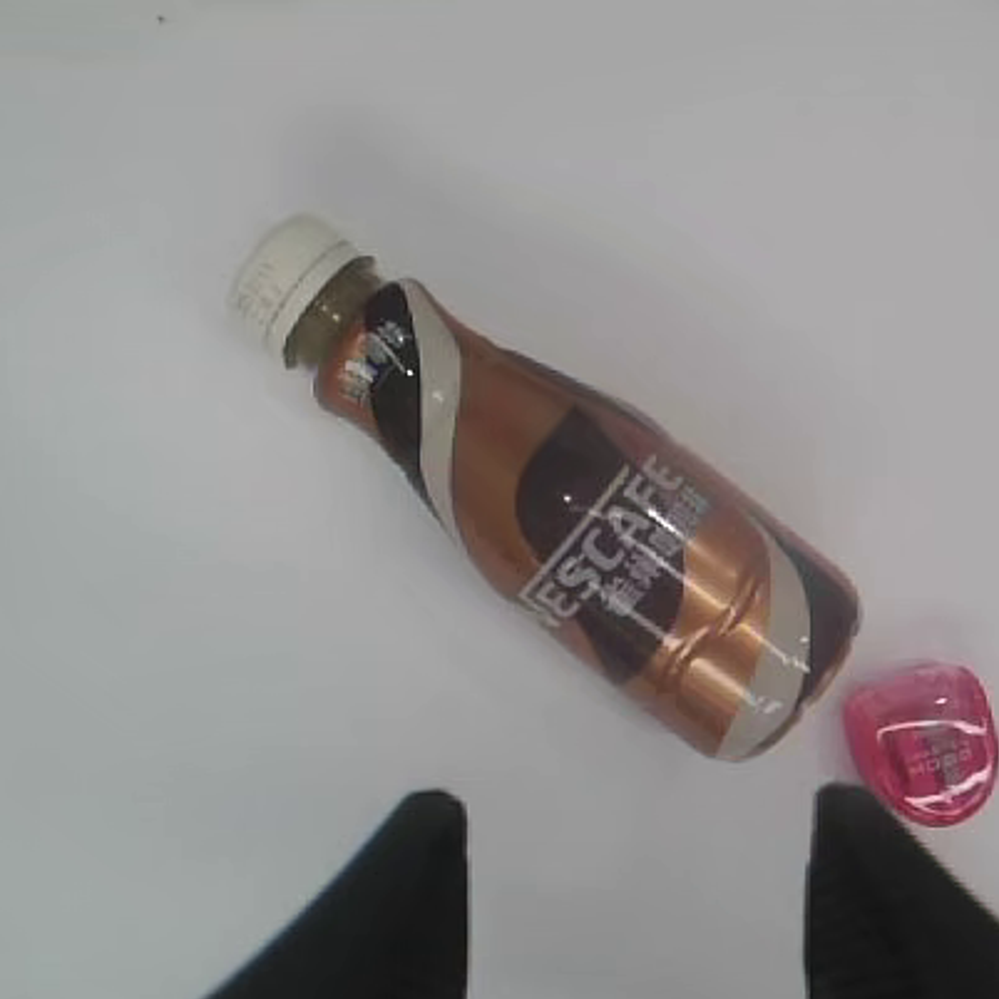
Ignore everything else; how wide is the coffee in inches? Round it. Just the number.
2
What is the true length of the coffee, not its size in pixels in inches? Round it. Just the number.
6
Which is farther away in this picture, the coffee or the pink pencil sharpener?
pink pencil sharpener
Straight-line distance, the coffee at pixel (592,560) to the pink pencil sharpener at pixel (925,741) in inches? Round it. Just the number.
4
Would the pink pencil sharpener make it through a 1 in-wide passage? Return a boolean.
False
